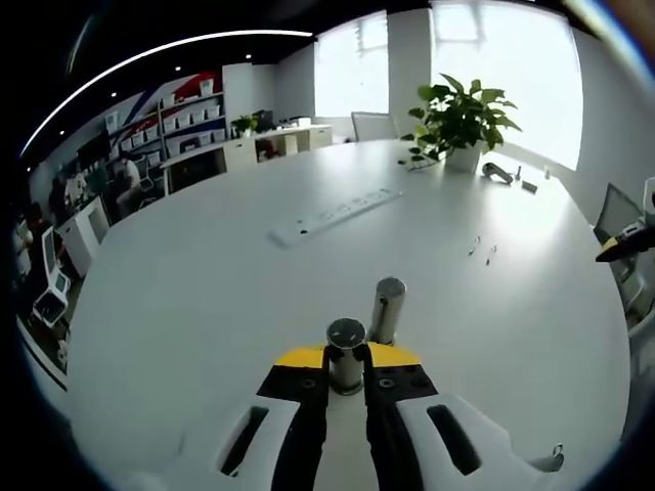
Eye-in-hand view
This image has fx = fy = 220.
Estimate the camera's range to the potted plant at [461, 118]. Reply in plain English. Roughly 0.536 m from the viewpoint.
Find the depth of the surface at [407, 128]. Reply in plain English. I'd estimate 2.290 m.
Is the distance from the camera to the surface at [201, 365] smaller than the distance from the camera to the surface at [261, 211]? Yes.
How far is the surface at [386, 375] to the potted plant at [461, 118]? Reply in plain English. ~0.763 m
